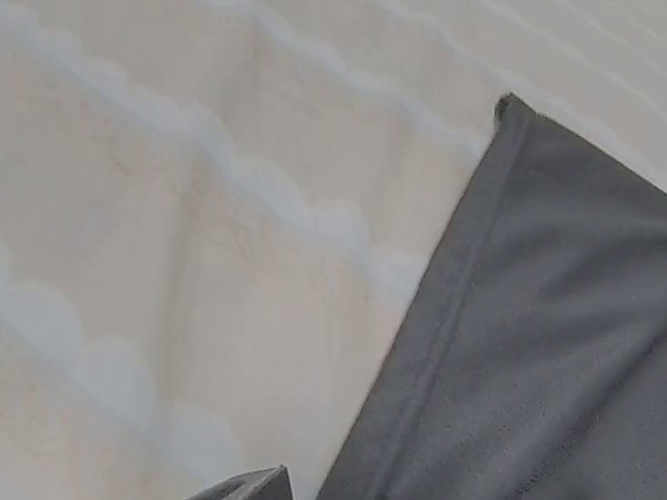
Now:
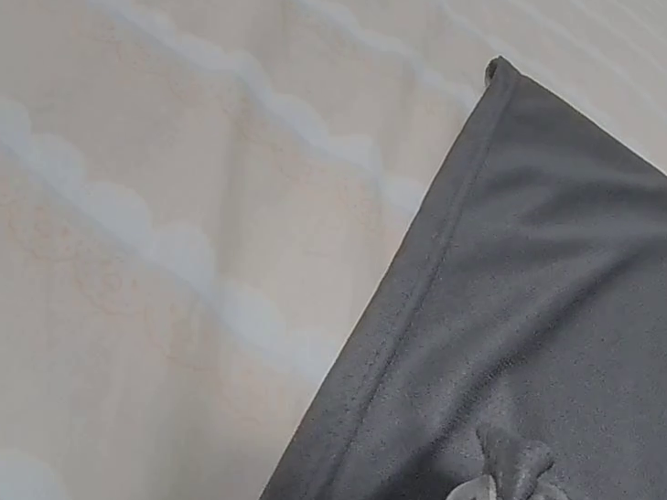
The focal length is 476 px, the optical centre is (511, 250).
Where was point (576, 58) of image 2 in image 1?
[596, 86]
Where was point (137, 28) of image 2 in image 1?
[84, 85]
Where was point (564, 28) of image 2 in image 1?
[580, 54]
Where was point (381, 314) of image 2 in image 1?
[369, 438]
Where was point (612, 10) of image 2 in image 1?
[631, 30]
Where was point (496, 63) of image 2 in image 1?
[506, 101]
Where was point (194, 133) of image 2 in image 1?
[139, 213]
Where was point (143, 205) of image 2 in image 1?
[75, 311]
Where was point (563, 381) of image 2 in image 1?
[596, 495]
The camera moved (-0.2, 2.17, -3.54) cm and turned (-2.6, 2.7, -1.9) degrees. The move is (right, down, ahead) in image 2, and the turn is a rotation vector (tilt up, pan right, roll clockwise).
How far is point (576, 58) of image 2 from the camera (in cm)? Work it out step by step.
In image 1: (596, 86)
Lens distortion: too large to triangulate
Depth by eye ≈ 34.3 cm
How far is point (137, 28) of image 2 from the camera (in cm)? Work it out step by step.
In image 1: (84, 85)
Lens distortion: too large to triangulate
Depth by eye ≈ 15.6 cm
